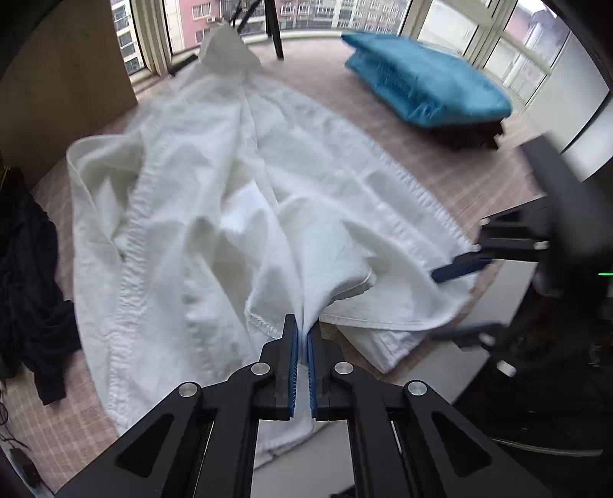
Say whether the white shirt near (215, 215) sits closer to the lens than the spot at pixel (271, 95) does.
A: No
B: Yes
B: Yes
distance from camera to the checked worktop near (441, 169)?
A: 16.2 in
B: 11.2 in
B: 11.2 in
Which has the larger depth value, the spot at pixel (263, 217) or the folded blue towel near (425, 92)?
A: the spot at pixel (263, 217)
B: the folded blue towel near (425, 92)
B: the folded blue towel near (425, 92)
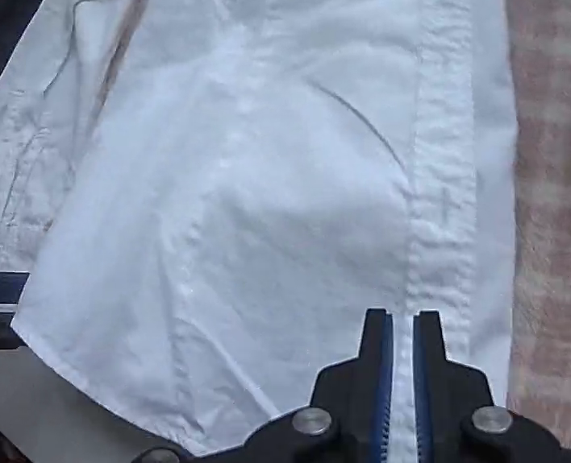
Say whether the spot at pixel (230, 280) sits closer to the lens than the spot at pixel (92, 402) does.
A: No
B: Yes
B: Yes
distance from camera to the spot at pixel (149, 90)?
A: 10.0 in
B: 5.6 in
A: 10.0 in
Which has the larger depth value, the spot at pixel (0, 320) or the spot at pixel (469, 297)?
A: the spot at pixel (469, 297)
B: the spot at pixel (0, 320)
B: the spot at pixel (0, 320)
